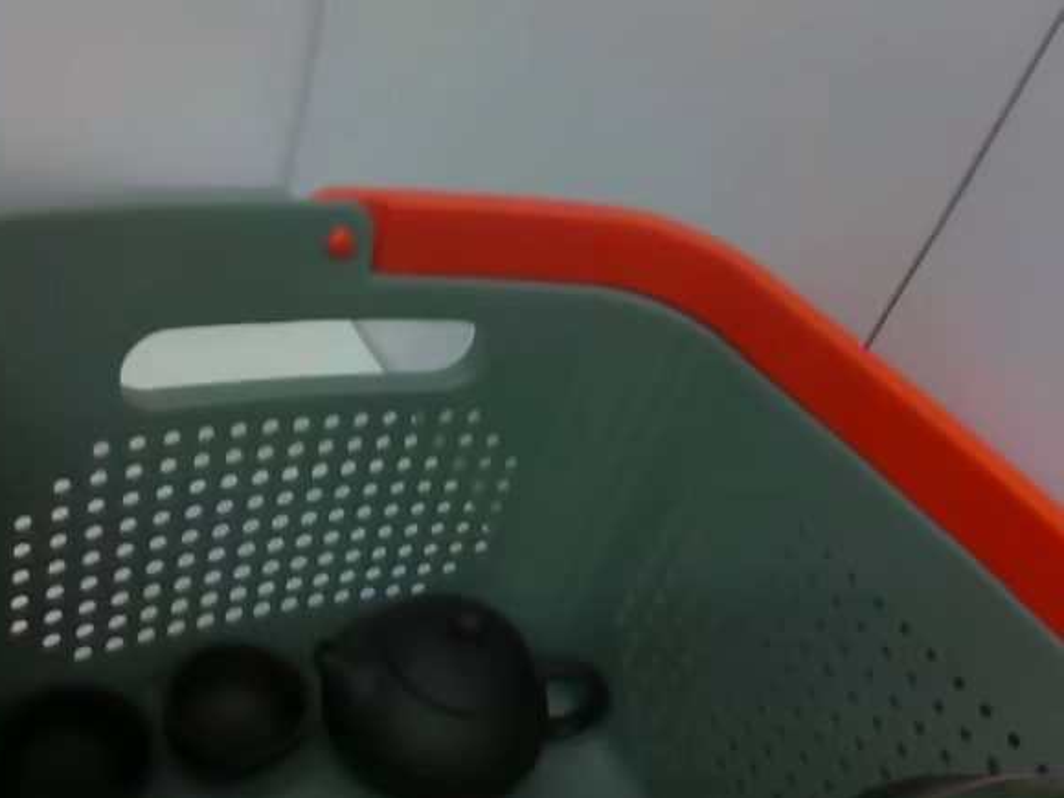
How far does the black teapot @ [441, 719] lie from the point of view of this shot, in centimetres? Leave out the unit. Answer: 36.2
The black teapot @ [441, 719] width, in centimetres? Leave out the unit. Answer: 7.2
